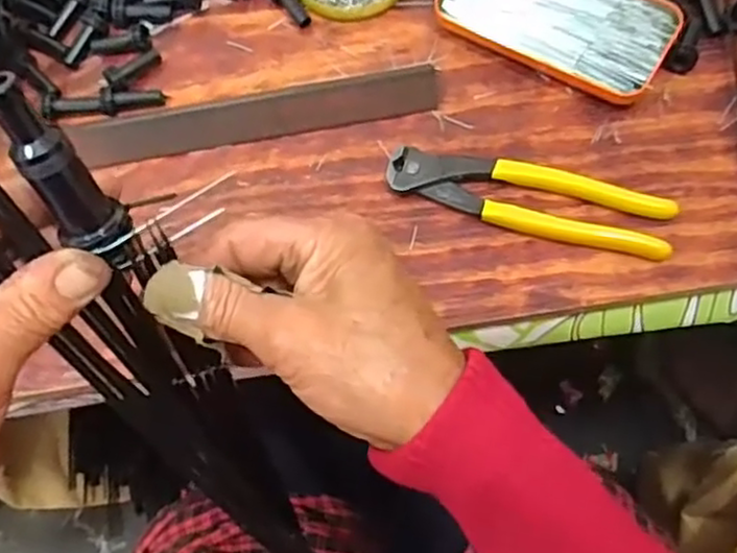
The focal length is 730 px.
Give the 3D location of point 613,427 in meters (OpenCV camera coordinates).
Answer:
(0.380, 0.234, 1.133)

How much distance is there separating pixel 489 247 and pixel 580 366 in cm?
75.9

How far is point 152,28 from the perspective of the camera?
19.79 inches

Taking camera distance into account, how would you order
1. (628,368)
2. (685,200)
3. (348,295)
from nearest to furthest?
1. (348,295)
2. (685,200)
3. (628,368)

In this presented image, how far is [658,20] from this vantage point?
17.82 inches

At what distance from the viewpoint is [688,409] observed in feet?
3.554

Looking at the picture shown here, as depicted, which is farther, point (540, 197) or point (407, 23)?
point (407, 23)

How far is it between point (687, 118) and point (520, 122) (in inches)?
3.99

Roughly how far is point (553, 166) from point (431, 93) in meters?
0.089

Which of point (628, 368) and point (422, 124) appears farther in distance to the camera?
point (628, 368)

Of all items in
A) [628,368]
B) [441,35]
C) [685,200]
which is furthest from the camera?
[628,368]

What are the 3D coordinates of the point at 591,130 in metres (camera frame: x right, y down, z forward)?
(0.138, -0.090, 0.449)

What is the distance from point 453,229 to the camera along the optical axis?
0.435 meters

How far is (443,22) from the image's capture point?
0.480 m

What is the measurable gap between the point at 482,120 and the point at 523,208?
0.235 feet

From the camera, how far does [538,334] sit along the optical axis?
1.434ft

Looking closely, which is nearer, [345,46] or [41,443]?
[345,46]

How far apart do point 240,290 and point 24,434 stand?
101.0 cm

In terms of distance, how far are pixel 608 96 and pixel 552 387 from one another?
761mm

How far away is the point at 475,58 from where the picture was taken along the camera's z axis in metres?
0.472

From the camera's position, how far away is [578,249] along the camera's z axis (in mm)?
422

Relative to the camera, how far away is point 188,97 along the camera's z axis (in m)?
0.482

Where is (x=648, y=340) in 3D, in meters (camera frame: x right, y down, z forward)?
(0.416, 0.095, 1.080)
